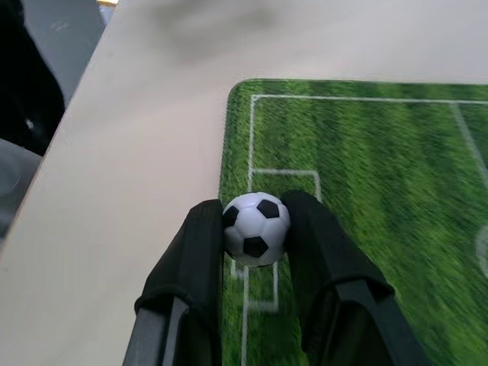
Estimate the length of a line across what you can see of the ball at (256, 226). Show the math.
True span ≈ 2.1 cm
Edge pixels: (256, 193), (256, 266)
Span in the image = 266 − 193 = 73 px
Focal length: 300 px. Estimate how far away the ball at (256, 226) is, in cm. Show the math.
Depth = focal length × true span ÷ span in the image = 300 × 2.1 ÷ 73 = 8.6 cm
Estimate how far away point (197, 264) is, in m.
0.064
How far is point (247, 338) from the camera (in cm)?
10.3
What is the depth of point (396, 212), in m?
0.125
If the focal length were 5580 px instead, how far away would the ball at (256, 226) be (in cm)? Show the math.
Depth = focal length × true span ÷ span in the image = 5580 × 2.1 ÷ 73 = 160.5 cm
